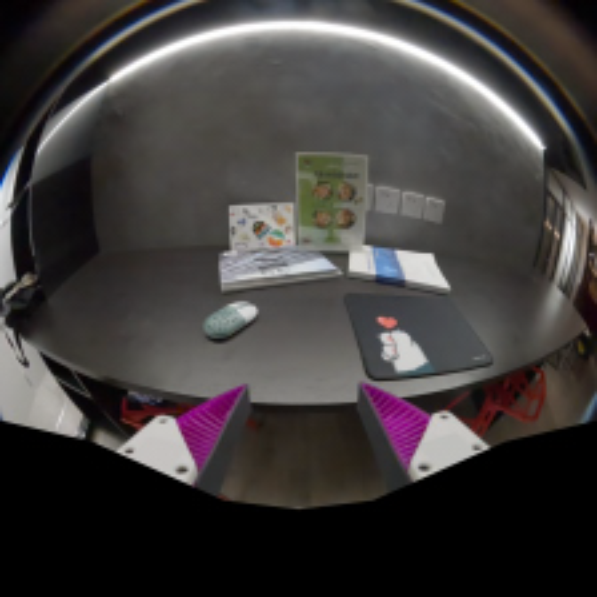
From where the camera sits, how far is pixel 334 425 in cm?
120.6

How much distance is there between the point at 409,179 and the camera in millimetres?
674

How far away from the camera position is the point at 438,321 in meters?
0.444

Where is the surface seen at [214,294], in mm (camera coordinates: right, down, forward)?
(-190, -8, 504)

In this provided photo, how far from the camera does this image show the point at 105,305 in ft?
1.414

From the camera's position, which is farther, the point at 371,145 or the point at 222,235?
the point at 222,235

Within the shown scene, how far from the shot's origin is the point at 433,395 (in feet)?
0.968

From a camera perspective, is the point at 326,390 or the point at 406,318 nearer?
the point at 326,390

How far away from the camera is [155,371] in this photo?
299mm

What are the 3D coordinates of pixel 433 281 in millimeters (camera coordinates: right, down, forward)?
(373, -46, 572)

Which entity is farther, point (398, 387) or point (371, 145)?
point (371, 145)

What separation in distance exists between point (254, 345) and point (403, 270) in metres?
0.463

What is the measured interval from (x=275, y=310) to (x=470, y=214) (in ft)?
2.875

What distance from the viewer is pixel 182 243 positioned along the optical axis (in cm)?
77.4

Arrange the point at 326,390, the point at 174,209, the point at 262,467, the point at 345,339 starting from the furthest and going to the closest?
the point at 262,467
the point at 174,209
the point at 345,339
the point at 326,390

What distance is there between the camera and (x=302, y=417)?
49.19 inches

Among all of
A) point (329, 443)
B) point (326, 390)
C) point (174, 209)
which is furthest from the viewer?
point (329, 443)

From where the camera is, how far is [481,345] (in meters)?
0.372

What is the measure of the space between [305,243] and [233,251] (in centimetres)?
22.7

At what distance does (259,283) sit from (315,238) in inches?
10.76

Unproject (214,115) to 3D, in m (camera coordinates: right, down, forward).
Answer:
(-0.280, -0.604, 0.552)

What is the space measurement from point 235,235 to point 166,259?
24.8cm

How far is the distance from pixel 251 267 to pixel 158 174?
0.531m
